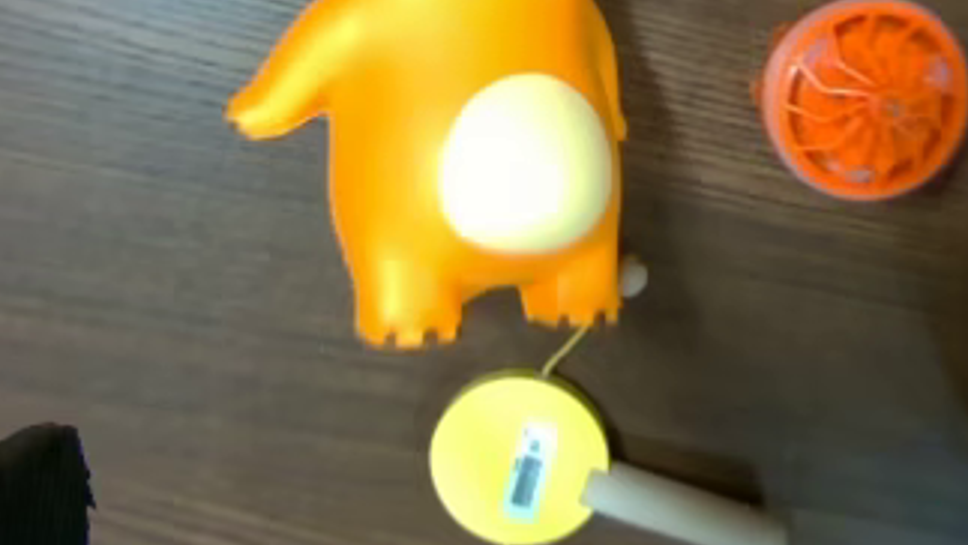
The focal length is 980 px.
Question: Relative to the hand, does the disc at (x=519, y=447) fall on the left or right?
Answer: left

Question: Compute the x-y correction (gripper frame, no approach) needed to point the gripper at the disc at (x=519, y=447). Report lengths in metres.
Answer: 0.010 metres left and 0.127 metres down

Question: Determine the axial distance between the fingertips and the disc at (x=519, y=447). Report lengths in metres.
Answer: 0.134 metres

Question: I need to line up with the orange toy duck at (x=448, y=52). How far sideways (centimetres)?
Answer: 2.2 centimetres left

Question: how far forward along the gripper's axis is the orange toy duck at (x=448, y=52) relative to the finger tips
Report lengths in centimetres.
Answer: 11.8 centimetres

